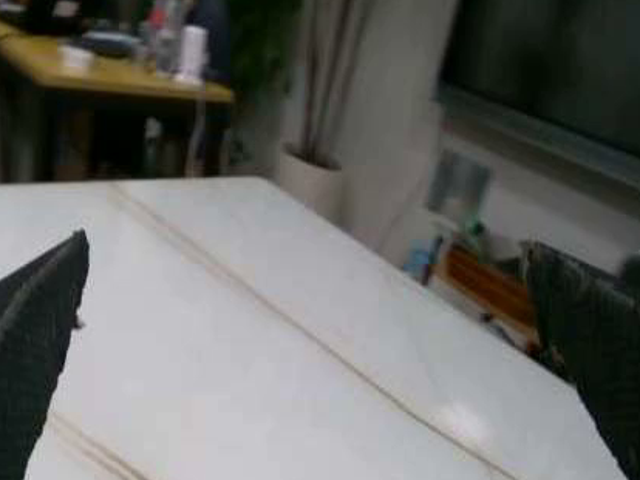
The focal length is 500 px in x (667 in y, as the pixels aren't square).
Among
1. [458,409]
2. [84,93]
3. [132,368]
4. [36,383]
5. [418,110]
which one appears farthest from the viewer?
[418,110]

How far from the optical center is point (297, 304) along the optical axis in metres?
0.717

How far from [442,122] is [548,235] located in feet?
2.021

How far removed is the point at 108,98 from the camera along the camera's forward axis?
1537 mm

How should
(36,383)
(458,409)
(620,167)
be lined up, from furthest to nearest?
(620,167), (458,409), (36,383)

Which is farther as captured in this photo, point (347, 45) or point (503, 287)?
point (347, 45)

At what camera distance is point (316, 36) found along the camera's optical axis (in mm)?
2552

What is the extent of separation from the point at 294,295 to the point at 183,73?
131.2 cm

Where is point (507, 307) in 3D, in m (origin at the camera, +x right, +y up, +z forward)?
(0.715, -0.197, 2.048)

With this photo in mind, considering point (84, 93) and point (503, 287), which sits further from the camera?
point (503, 287)

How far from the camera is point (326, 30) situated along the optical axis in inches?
104.29

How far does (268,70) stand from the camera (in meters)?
2.889

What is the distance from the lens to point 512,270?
2136mm

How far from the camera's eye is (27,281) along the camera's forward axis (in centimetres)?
8.8

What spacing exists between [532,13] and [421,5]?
0.572m

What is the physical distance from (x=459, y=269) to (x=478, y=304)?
130 millimetres

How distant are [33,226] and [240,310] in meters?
0.300

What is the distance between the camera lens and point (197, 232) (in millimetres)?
794

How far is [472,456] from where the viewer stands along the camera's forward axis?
1.886ft

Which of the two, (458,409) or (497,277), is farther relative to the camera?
(497,277)

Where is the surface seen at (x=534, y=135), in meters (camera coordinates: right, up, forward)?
(0.864, 0.323, 2.181)

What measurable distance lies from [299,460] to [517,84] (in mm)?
2031

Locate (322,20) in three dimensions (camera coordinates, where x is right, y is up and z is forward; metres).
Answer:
(0.004, 0.860, 2.641)
